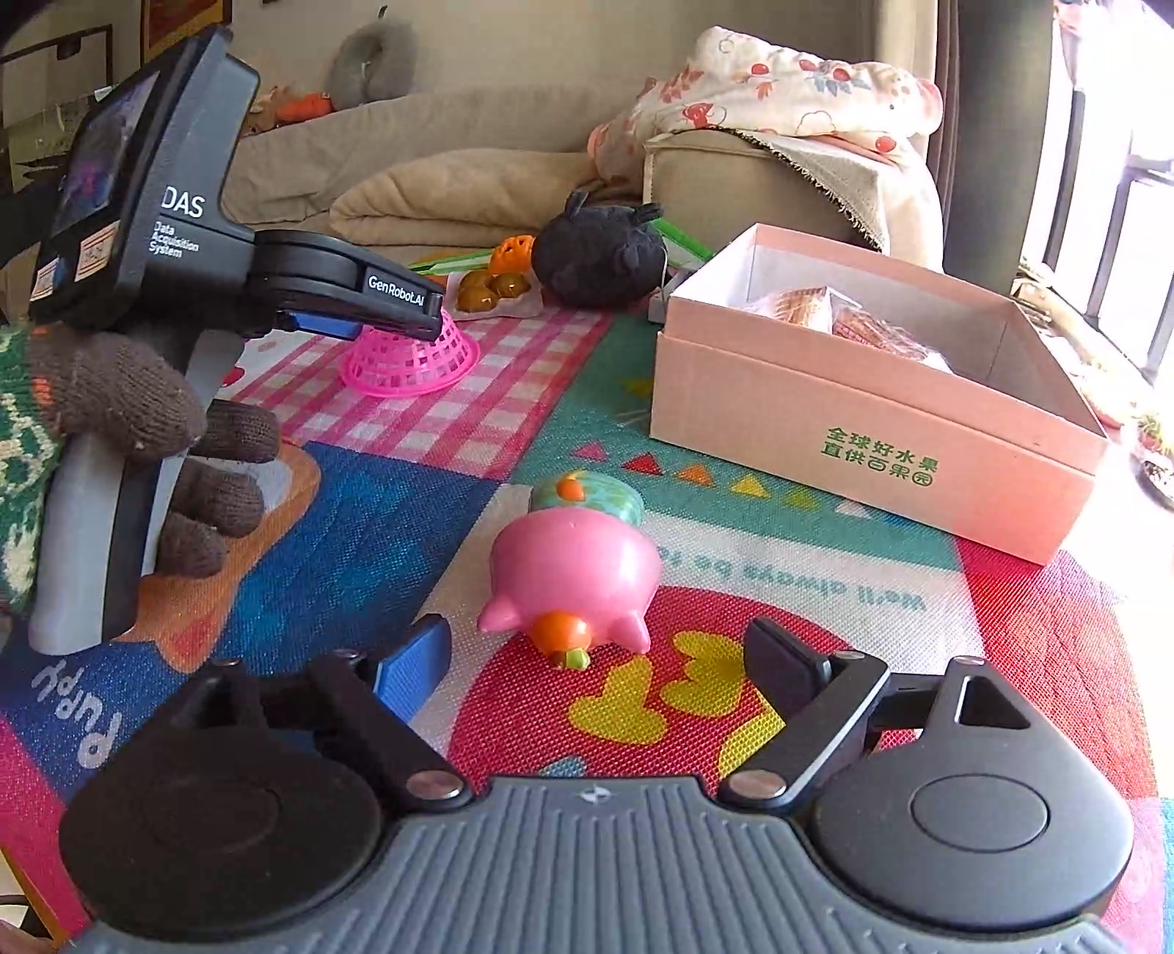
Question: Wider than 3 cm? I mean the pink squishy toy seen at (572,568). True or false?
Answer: True.

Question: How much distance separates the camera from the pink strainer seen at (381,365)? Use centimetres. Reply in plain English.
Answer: About 26.2 cm.

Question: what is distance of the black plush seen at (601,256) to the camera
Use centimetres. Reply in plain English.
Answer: Close to 32.6 cm.

